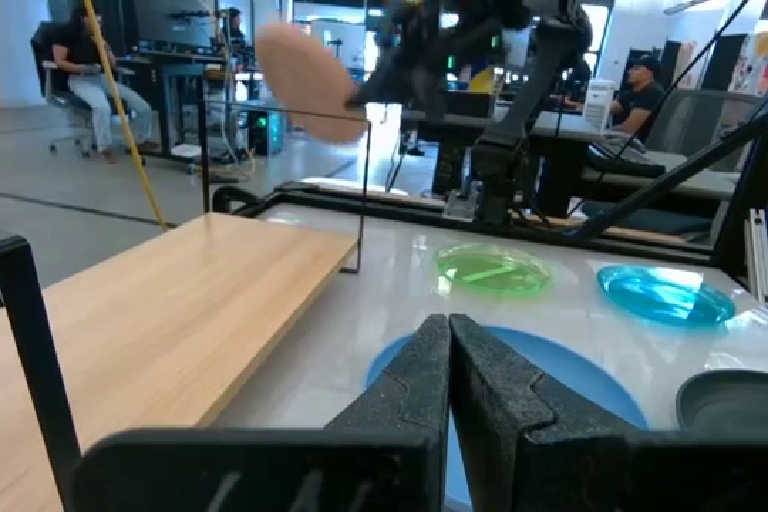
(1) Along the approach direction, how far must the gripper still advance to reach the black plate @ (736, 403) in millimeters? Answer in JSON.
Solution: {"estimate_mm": 214}
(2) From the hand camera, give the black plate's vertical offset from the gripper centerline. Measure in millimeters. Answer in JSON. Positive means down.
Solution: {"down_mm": 181}
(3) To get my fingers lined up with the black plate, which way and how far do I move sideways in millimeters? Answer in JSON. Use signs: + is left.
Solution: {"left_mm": -258}
